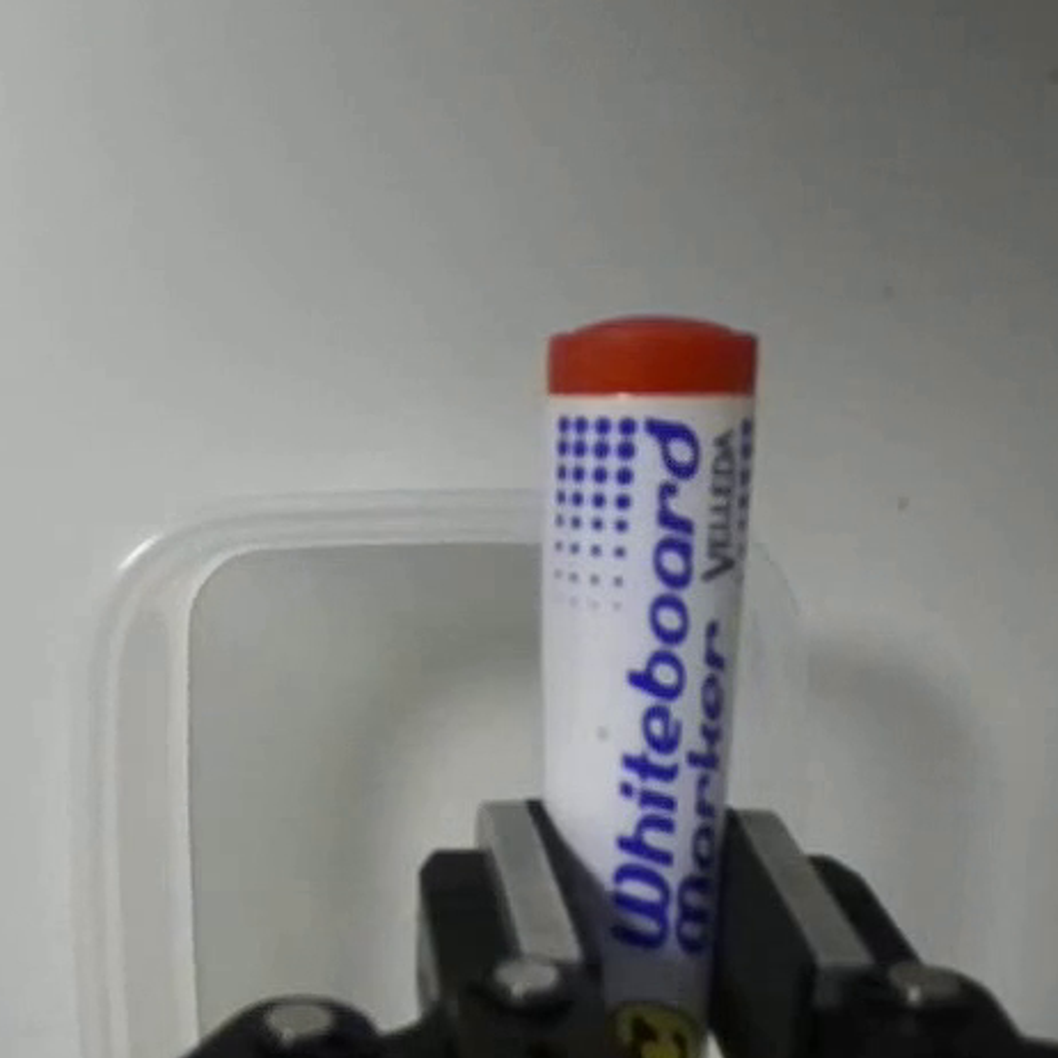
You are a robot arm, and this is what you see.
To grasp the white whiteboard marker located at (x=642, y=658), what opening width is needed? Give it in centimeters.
2
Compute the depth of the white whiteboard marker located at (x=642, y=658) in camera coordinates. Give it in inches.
6
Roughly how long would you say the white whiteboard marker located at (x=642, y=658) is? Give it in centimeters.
7
